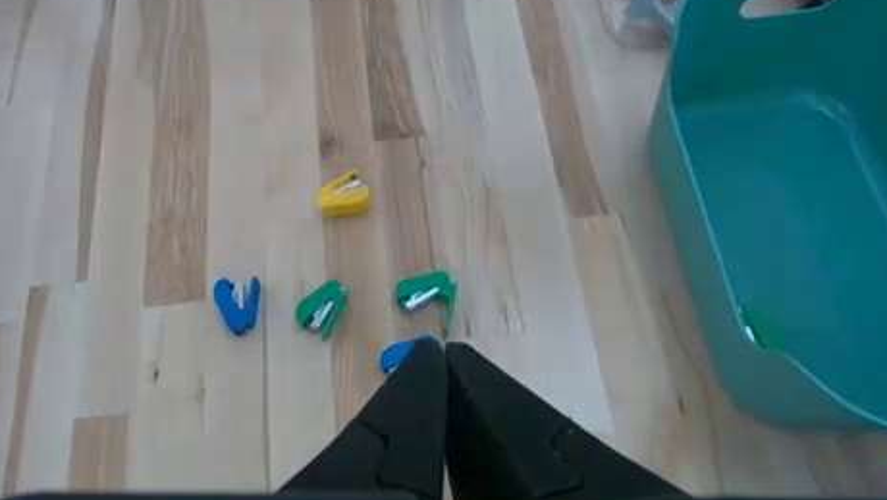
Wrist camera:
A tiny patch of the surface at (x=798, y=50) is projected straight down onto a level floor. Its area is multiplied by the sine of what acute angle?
4°
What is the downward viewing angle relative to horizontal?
66°
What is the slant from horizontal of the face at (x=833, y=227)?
2°
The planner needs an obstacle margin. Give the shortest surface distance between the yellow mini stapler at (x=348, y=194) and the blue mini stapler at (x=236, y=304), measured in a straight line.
67 millimeters
